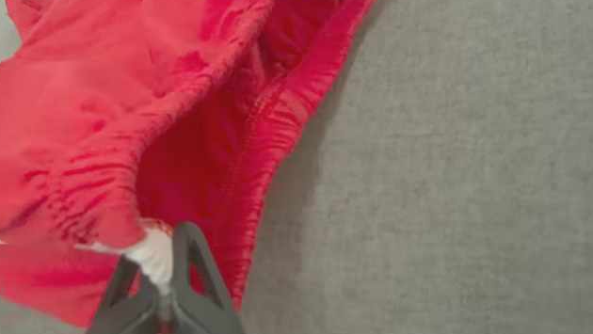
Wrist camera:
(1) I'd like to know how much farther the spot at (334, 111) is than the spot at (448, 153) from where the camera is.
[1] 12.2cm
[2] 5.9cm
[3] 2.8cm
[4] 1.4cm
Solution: [3]
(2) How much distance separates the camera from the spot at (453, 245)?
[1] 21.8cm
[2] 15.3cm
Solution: [2]
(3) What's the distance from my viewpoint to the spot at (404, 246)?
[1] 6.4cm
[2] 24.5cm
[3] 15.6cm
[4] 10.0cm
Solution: [3]
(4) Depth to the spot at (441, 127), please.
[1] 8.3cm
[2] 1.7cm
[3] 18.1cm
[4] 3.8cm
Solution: [3]
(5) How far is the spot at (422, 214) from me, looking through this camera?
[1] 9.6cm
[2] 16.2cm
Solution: [2]
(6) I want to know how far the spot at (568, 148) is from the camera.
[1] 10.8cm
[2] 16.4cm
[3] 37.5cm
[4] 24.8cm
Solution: [2]
